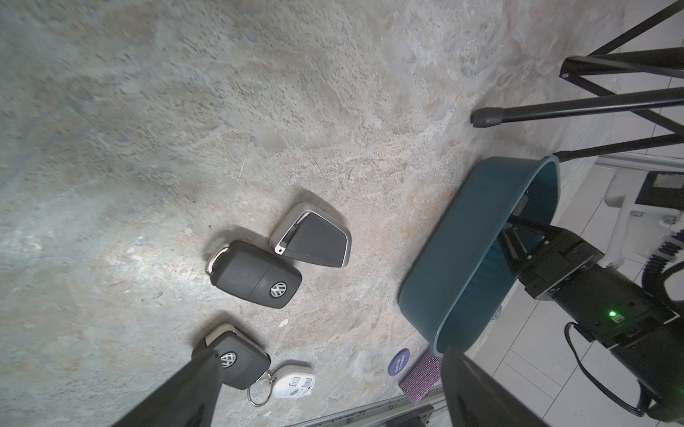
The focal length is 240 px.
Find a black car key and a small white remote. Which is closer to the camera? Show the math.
Black car key: at (245, 270), depth ≈ 15.5 cm
Small white remote: at (293, 378), depth ≈ 23.0 cm
Comparison: 15.5 < 23.0
Answer: black car key
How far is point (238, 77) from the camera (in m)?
0.128
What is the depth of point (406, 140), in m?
0.214
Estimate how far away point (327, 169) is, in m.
0.179
